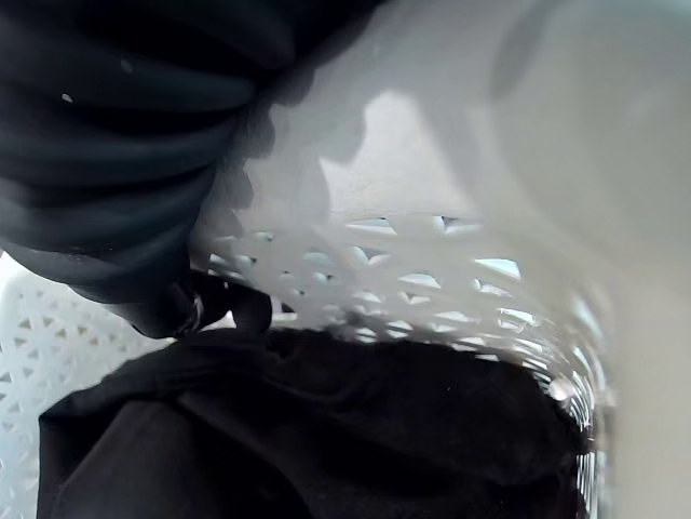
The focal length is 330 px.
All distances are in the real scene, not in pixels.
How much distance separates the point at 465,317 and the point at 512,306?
13mm

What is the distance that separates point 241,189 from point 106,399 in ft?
0.352

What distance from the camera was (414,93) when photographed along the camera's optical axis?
51 mm

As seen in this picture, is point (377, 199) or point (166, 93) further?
point (377, 199)

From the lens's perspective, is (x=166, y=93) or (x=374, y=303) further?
(x=374, y=303)

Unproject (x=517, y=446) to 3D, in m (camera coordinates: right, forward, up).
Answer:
(0.063, 0.114, -0.060)

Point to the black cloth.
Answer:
[301,433]

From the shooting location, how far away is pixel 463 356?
4.91 inches

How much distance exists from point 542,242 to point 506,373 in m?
0.077

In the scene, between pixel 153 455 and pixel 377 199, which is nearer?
pixel 377 199

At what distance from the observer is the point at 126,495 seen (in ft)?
0.329

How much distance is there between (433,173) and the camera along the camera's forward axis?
60 mm

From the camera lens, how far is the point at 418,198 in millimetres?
64

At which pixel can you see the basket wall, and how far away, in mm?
(432, 162), 59 mm

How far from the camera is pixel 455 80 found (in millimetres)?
48

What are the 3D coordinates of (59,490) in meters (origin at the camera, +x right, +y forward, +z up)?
(-0.098, 0.113, -0.077)

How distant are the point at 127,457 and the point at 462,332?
116 mm

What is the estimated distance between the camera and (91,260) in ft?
0.216

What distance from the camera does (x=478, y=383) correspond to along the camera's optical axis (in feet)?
0.399
